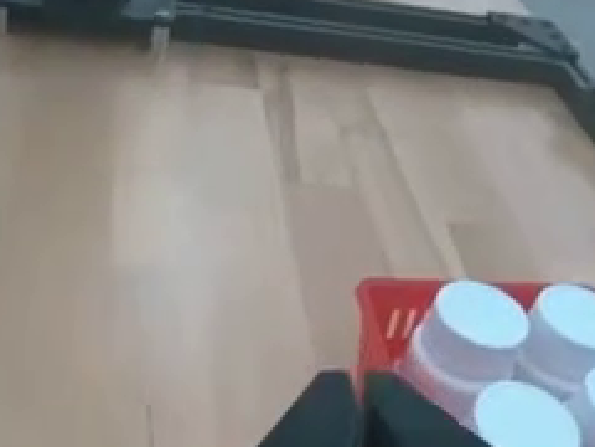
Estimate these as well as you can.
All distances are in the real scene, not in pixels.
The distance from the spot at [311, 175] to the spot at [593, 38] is 3235 millimeters.
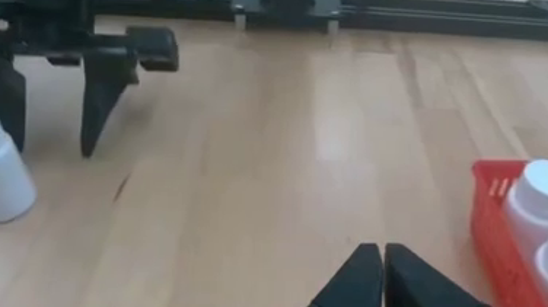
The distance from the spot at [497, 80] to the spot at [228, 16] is 322 millimeters.
